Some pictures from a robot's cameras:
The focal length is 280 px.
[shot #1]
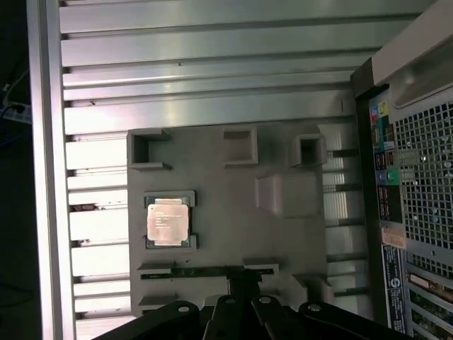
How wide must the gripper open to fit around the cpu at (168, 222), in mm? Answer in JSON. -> {"estimate_mm": 43}
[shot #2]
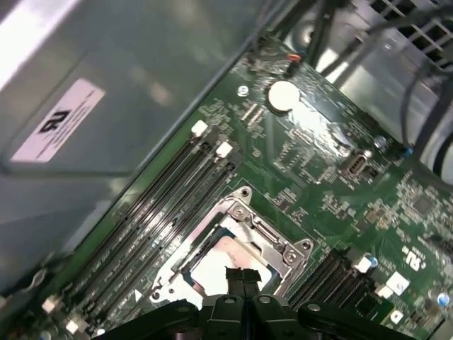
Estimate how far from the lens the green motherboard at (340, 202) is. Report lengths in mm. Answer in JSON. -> {"estimate_mm": 194}
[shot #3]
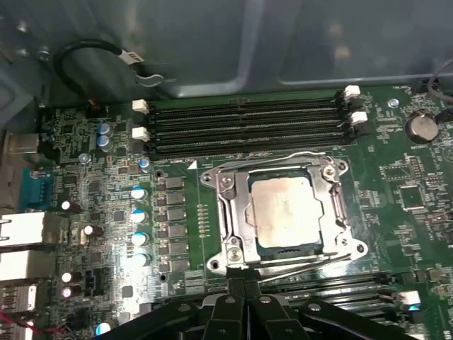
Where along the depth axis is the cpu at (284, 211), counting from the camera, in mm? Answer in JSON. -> {"estimate_mm": 179}
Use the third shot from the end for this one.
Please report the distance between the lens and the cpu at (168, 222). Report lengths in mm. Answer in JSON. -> {"estimate_mm": 295}
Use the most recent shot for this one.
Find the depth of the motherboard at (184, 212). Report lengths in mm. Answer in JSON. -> {"estimate_mm": 182}
